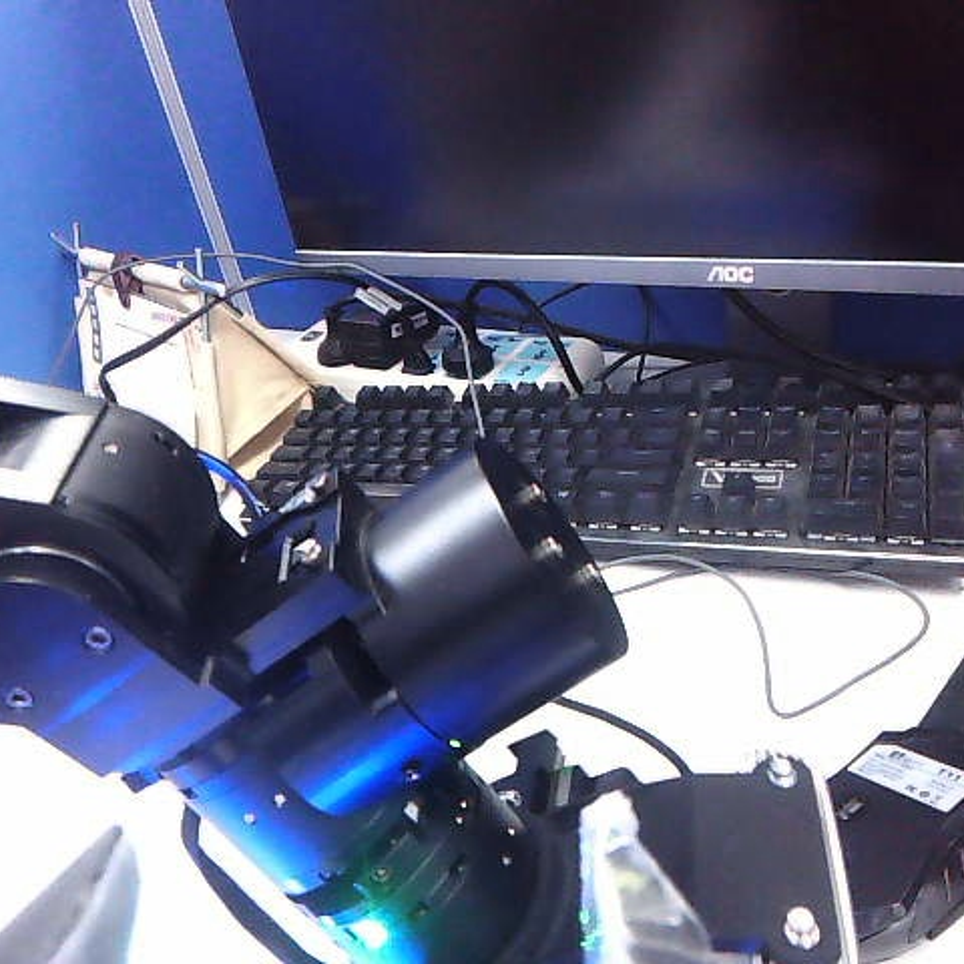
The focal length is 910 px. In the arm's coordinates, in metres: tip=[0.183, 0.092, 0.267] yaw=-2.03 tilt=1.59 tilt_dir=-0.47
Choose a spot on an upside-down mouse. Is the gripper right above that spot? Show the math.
Upside-down mouse: pixel (926, 794)
Where the gripper would land: below the picture
Error right in the picture ≈ 0.138 m
Error up in the picture ≈ 0.162 m
Picture right, in the arm's axes = (cos(yaw), sin(yaw)) = (cos(-2.03), sin(-2.03)) = (-0.443, -0.896)
Picture up, in the arm's axes = (-sin(yaw), cos(yaw)) = (0.896, -0.443)
Move = error right × picture right + error up × picture up = 0.138 × (-0.443, -0.896) + 0.162 × (0.896, -0.443) = (0.084, -0.195) m
New position = tip + move = (0.183, 0.092) + (0.084, -0.195) = (0.267, -0.103) m
Distance to move = √(0.084² + (-0.195)²) = 0.212 m
Lined up (within 0.02 m)? 0.212 ≥ 0.02, so no
